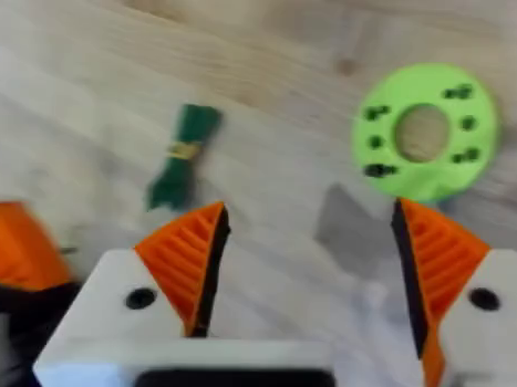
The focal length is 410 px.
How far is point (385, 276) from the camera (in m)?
0.294
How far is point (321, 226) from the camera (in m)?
0.312
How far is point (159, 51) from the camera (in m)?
0.370
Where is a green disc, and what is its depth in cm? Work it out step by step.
Position in the image: (435, 84)
Edges: (353, 132), (497, 132)
Apparent size = 497 - 353 = 144 px
Physical size ≈ 8.8 cm
Depth = focal length × physical size / apparent size = 410 × 8.8 / 144 = 25.1 cm
